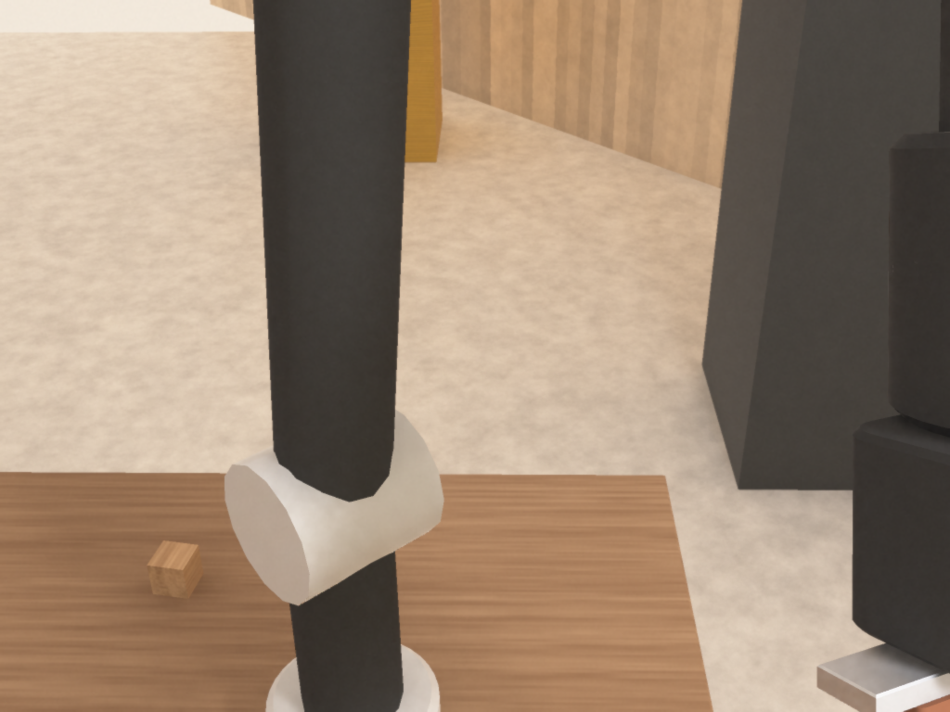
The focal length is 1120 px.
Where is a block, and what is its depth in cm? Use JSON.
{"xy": [175, 569], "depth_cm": 66.6}
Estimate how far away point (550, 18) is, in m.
3.574
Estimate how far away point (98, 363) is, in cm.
247.0
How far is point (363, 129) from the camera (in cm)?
37.2
